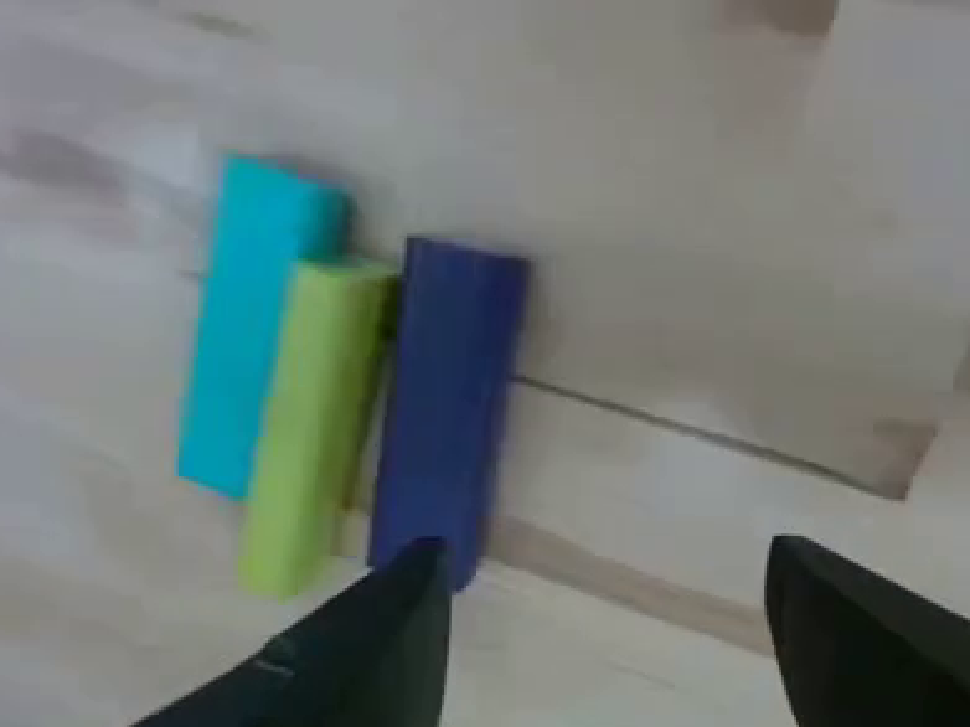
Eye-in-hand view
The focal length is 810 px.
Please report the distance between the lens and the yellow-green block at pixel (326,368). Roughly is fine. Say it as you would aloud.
Sixteen centimetres.
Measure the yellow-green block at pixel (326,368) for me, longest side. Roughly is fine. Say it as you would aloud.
Eight centimetres.
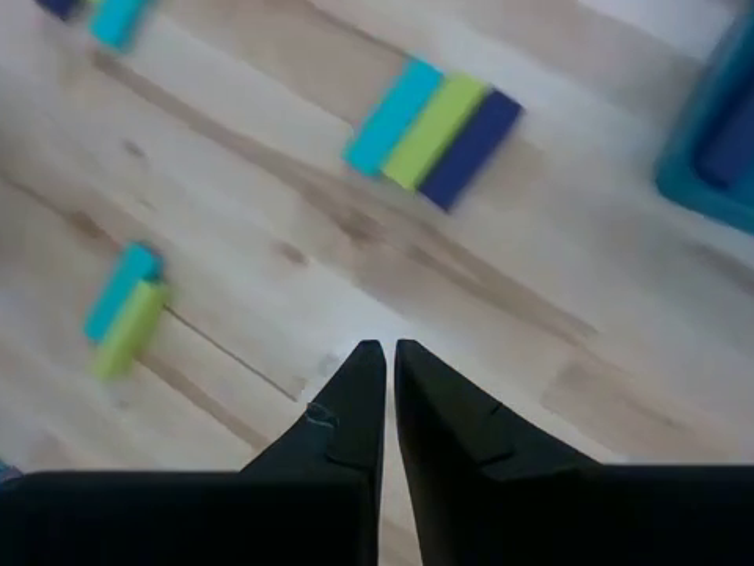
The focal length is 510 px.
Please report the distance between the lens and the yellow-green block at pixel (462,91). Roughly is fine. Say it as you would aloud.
Thirty-one centimetres.
